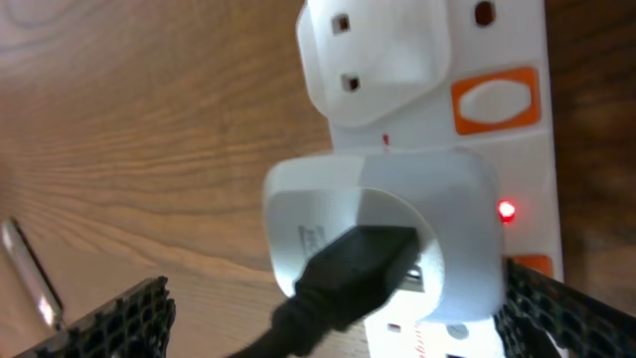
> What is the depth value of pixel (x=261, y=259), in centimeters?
19.0
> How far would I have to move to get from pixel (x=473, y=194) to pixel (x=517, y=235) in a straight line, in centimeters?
3.4
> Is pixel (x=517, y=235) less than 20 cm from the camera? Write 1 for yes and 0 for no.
1
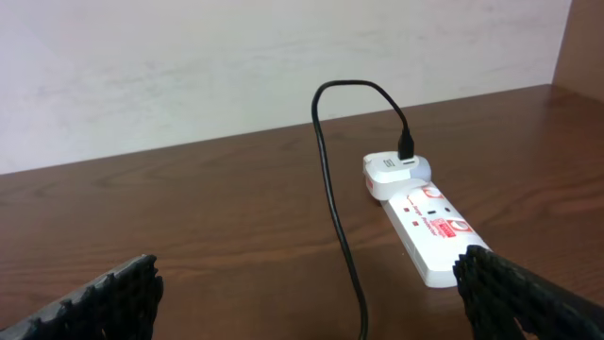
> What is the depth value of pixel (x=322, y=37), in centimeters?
54.6
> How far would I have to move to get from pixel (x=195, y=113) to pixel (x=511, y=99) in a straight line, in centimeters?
59.7
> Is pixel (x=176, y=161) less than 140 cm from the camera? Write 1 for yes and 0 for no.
1
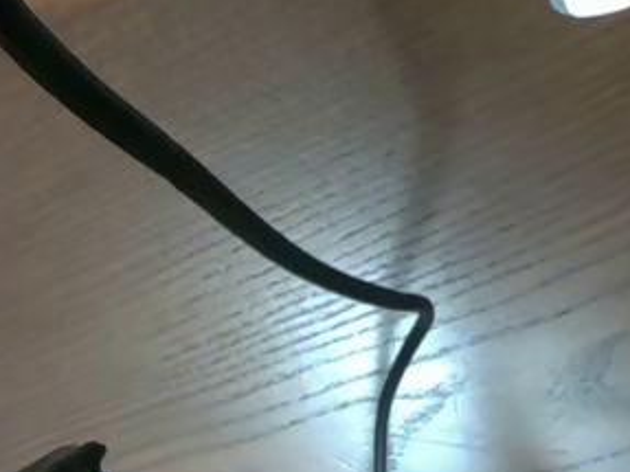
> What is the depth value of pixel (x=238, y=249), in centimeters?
25.8
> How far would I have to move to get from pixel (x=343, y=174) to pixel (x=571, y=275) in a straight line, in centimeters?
8.9
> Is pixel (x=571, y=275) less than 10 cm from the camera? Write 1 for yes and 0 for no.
0
